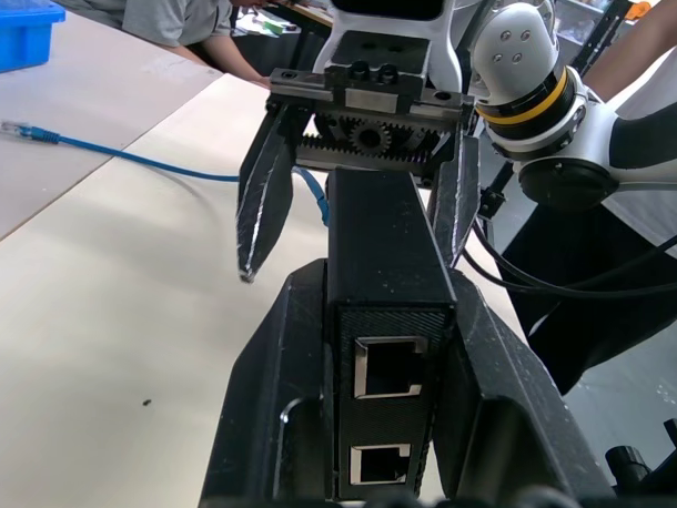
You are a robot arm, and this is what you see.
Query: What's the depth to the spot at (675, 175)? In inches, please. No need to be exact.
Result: 11
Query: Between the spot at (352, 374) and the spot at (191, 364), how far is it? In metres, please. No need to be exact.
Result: 0.20
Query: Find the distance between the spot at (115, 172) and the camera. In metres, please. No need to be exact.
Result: 0.36
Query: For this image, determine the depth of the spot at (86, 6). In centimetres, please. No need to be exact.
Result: 104
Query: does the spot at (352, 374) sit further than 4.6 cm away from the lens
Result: Yes.
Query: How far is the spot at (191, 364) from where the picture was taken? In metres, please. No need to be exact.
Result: 0.24
